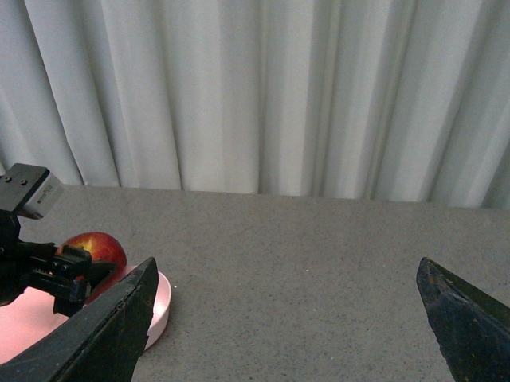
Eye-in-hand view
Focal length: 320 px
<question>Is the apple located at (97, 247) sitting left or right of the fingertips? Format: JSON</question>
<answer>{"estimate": "left"}</answer>
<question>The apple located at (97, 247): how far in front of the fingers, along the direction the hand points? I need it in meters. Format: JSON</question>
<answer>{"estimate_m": 0.204}</answer>
